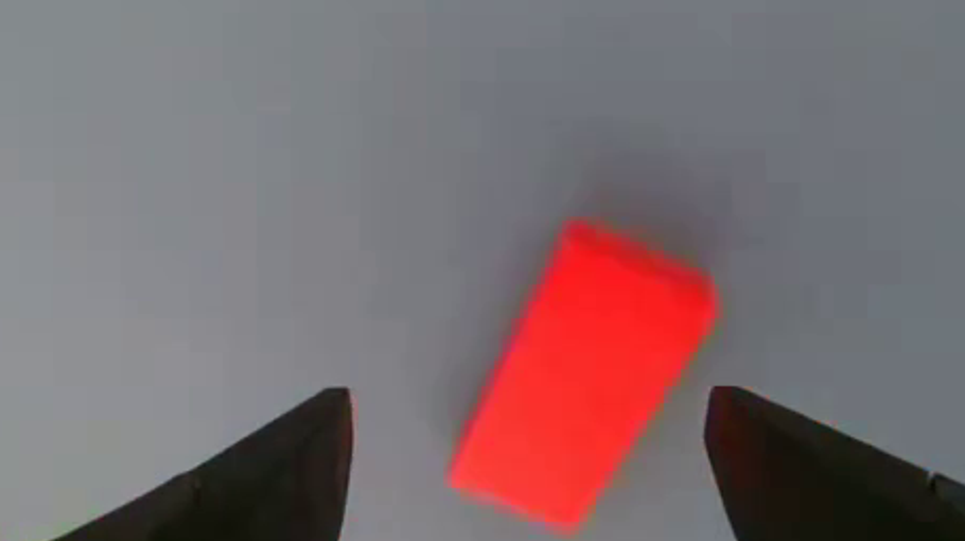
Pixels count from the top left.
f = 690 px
Is the width of the red block @ (618,317) above 8 cm? Reply YES or NO.

NO.

What depth does the camera see the red block @ (618,317) at, in centimetres?

12.6 cm.

